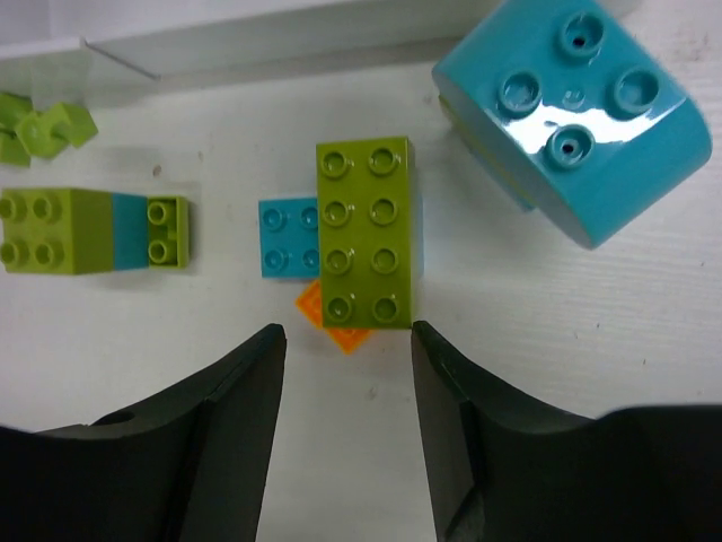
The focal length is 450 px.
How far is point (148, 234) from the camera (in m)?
0.19
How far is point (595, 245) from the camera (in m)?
0.11
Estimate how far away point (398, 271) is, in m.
0.14
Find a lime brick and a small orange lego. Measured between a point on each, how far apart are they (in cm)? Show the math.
Lime brick: at (367, 186), depth ≈ 14.6 cm
Small orange lego: at (350, 339), depth ≈ 18.4 cm
Gap in the image plane ≈ 5.6 cm
Depth gap = 18.4 - 14.6 = 3.8 cm
Straight-line distance = √(gap in the image plane² + depth gap²) = √(5.6² + 3.8²) = 6.8 cm
